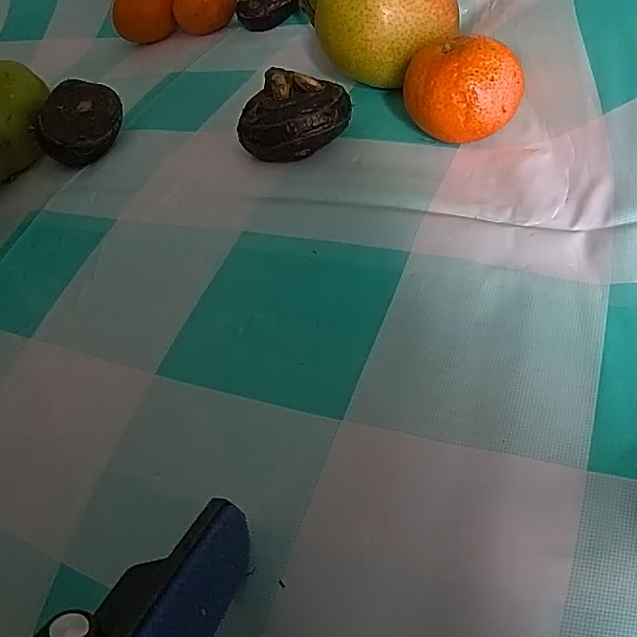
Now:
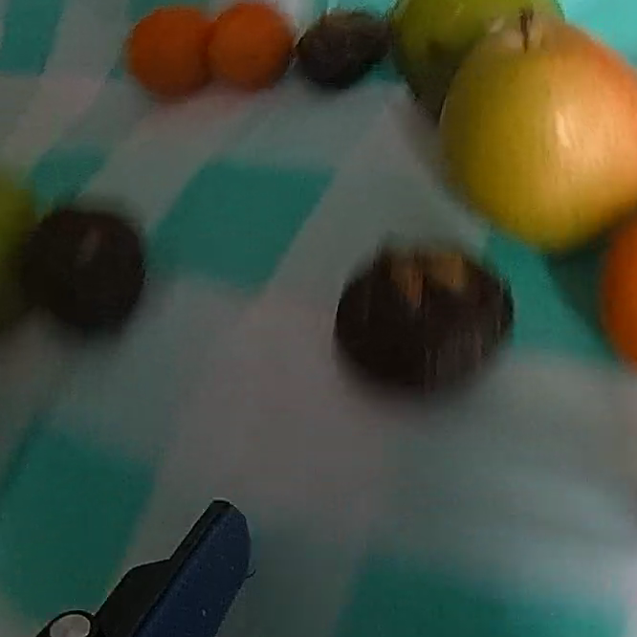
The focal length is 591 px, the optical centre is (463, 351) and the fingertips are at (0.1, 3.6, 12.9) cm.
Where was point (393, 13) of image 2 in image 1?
out of view
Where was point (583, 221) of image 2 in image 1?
[397, 55]
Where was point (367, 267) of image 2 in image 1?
[259, 90]
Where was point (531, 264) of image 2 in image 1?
[374, 96]
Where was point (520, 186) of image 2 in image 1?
[354, 38]
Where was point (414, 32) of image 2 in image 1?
out of view
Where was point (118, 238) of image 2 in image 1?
[106, 99]
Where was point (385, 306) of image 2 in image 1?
[266, 102]
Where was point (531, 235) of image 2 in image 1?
[370, 76]
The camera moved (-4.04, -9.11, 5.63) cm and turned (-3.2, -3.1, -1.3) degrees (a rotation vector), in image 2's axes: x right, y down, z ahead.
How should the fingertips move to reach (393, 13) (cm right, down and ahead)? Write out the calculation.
Same point in image 1: out of view, so can't triangulate
Depth ≈ 17.9 cm
Right of the camera ≈ -2.4 cm
Down from the camera ≈ -11.6 cm
From the fingertips = (right, down, depth) - fingertips = (-2.4, -11.6, 17.9) - (0.1, 3.6, 12.9) = (-2.5, -15.2, 5.0) cm
Would the fingertips close on that exact spot? no
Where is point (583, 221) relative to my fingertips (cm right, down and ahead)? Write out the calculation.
Same point in image 1: (397, 55)
Lens distortion: too large to triangulate
Depth ≈ 14.3 cm
Right of the camera = (x - centre x) * depth / focal length = (583 - 463) * 14.3 / 591 = 2.9 cm
Down from the camera = (y - centre y) * depth / focal length = (221 - 351) * 14.3 / 591 = -3.1 cm
From the fingertips = (right, down, depth) - fingertips = (2.9, -3.1, 14.3) - (0.1, 3.6, 12.9) = (2.8, -6.7, 1.4) cm
Would the fingertips close on that exact spot? no
